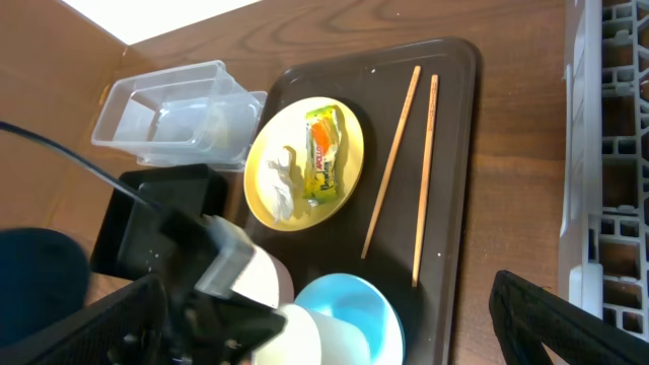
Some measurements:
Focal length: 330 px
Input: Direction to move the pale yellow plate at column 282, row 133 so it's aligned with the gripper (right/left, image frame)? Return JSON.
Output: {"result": "right"}
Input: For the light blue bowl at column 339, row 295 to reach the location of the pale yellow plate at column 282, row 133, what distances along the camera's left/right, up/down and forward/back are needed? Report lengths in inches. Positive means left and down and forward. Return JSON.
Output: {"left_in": 2.9, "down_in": -7.2, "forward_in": 5.8}
